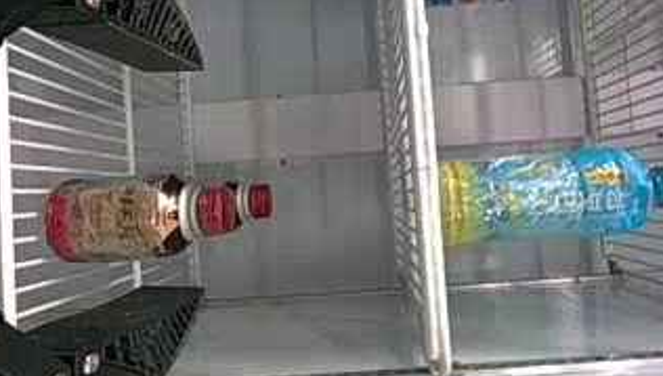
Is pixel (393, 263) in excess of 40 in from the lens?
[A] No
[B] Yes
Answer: A
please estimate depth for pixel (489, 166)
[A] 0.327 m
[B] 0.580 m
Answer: A
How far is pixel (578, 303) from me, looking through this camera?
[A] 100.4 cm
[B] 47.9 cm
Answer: B
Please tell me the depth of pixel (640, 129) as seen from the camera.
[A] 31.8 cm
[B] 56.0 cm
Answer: B
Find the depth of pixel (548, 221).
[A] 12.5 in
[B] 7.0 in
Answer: A
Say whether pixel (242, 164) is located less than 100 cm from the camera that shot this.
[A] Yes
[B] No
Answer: A
